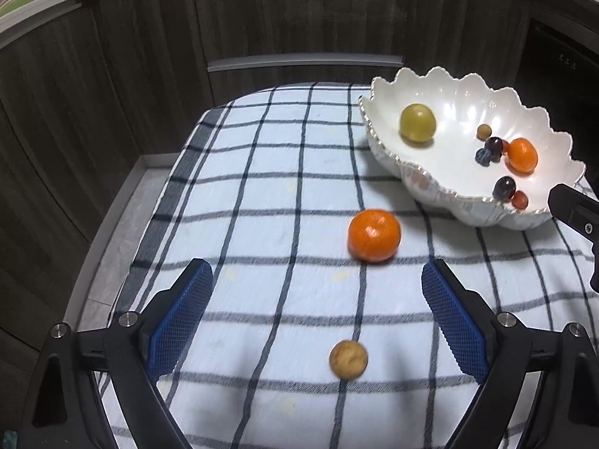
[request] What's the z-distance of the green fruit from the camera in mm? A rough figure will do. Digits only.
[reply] 313
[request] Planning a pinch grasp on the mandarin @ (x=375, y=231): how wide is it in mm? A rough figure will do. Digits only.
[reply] 43
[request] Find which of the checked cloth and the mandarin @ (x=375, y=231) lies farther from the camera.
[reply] checked cloth
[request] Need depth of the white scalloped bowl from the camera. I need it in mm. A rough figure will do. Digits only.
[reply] 314
